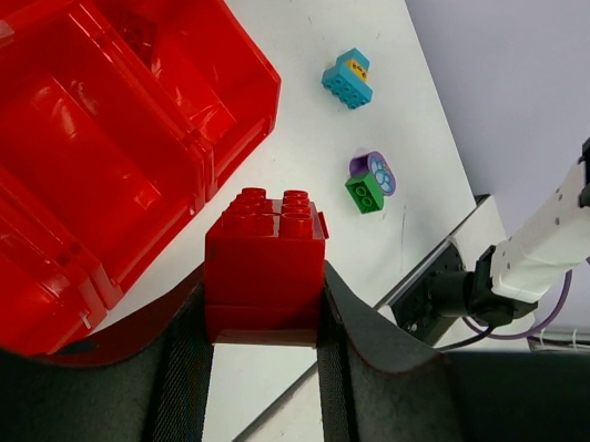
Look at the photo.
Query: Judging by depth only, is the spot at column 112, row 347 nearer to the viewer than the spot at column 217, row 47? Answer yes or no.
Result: yes
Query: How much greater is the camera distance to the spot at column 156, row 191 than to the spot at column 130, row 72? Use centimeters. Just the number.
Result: 8.0
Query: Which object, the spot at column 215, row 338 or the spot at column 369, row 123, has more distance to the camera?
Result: spot at column 369, row 123
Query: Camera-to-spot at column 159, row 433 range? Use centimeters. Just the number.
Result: 7.4
